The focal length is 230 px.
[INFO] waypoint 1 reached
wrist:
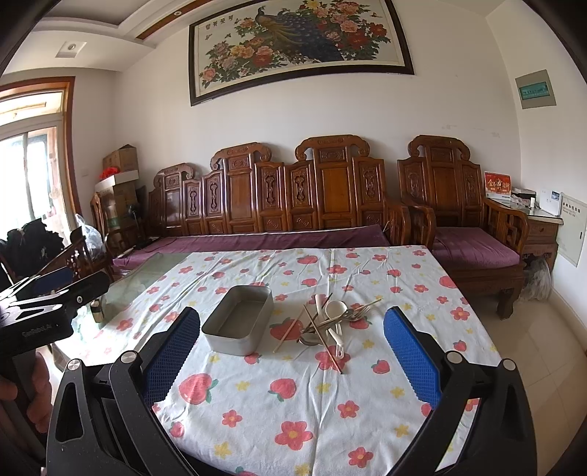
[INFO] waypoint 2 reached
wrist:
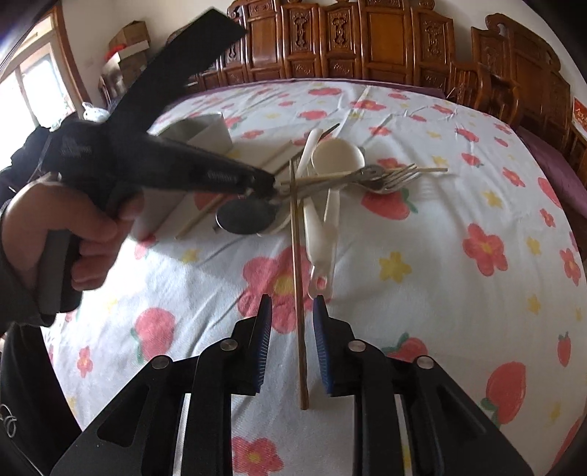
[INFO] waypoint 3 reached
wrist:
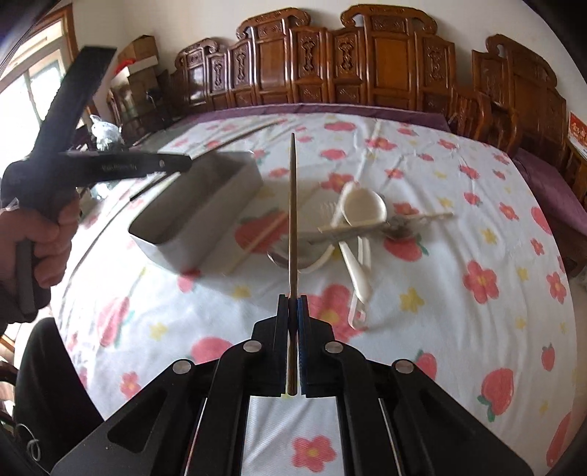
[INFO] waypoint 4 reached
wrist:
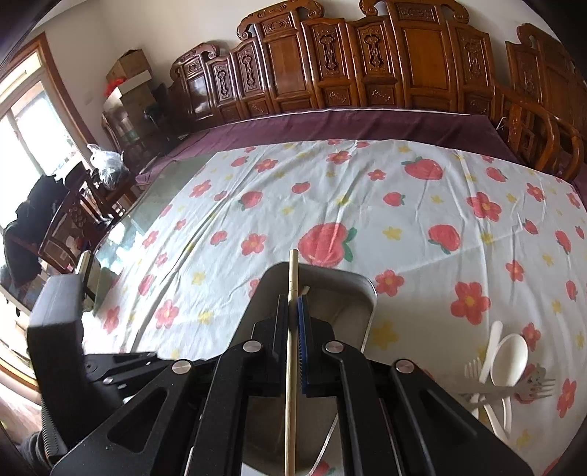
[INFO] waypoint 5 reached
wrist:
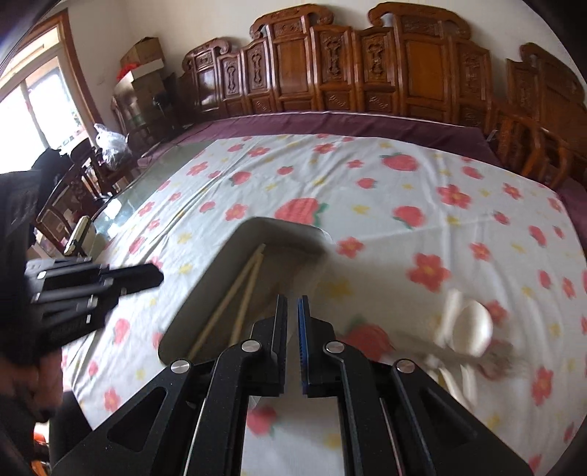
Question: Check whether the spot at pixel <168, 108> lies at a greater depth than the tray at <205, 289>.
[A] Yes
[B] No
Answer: A

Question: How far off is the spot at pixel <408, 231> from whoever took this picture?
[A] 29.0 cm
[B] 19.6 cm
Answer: A

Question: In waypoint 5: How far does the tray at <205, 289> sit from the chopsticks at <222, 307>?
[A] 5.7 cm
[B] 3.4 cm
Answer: B

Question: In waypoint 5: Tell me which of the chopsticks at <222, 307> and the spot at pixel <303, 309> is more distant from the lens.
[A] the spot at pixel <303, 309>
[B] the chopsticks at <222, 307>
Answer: B

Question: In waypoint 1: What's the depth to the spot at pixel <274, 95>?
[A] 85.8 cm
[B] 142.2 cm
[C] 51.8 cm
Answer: B

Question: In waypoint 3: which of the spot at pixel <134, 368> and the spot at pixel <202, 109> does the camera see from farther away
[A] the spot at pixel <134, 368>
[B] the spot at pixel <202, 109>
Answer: B

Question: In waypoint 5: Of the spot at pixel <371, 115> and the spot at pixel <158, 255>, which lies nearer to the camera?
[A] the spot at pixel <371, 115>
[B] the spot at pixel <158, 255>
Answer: B

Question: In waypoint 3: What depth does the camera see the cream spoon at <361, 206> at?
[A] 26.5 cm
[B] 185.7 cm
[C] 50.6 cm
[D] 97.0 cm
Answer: A

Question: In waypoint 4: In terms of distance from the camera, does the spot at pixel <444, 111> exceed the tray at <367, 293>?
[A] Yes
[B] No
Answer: A

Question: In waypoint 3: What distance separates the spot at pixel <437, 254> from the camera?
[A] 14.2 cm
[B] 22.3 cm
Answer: B

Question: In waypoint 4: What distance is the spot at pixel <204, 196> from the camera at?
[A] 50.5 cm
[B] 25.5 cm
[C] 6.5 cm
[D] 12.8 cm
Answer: A

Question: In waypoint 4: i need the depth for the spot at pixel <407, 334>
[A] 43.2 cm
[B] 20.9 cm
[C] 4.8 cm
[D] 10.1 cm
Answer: B

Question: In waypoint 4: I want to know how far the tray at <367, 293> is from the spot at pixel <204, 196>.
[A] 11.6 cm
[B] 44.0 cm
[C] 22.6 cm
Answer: B

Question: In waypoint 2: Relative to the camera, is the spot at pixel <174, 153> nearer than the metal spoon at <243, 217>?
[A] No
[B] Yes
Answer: B

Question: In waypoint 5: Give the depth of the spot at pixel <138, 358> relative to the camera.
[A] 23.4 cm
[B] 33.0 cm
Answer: A

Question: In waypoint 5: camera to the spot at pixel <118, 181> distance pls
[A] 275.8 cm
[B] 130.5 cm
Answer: B

